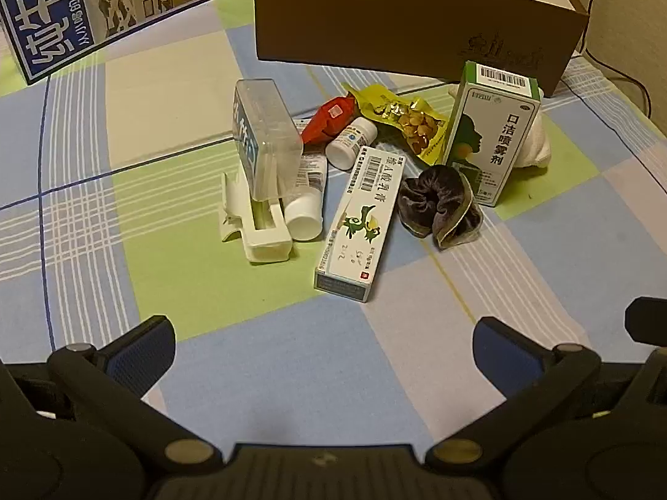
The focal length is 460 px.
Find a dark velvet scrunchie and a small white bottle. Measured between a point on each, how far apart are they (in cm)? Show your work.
Dark velvet scrunchie: at (435, 203), depth ≈ 34.6 cm
Small white bottle: at (360, 134), depth ≈ 38.6 cm
Gap in the image plane ≈ 8.1 cm
Depth gap = 38.6 - 34.6 = 4.0 cm
Distance = √(gap in the image plane² + depth gap²) = √(8.1² + 4.0²) = 9.0 cm
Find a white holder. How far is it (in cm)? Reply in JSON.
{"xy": [268, 244], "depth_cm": 31.4}
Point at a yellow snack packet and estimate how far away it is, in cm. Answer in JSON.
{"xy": [422, 125], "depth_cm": 40.6}
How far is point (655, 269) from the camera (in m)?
0.341
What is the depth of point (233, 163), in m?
0.391
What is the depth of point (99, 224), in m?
0.345
